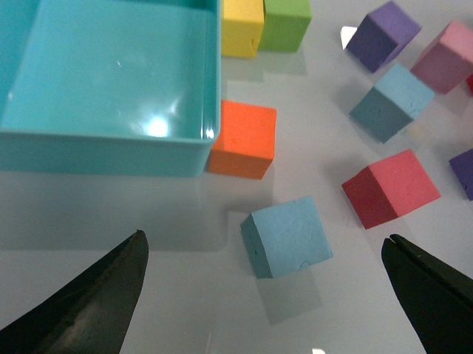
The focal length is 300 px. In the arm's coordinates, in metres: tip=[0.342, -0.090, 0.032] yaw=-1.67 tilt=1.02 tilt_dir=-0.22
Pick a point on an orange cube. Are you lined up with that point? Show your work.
Orange cube: pixel (243, 139)
Going straight down, the gripper lands at: (198, 302)
Gap right in the image ≈ 0.025 m
Gap up in the image ≈ 0.142 m
Image right, in the arm's axes = (cos(yaw), sin(yaw)) = (cos(-1.67), sin(-1.67)) = (-0.099, -0.995)
Image up, in the arm's axes = (-sin(yaw), cos(yaw)) = (0.995, -0.099)
Move = gap right × image right + gap up × image up = 0.025 × (-0.099, -0.995) + 0.142 × (0.995, -0.099) = (0.139, -0.039) m
Goal = tip + move = (0.342, -0.090) + (0.139, -0.039) = (0.481, -0.129) m
Length of the move = √(0.139² + (-0.039)²) = 0.144 m
Lined up (within 0.02 m)? 0.144 ≥ 0.02, so no
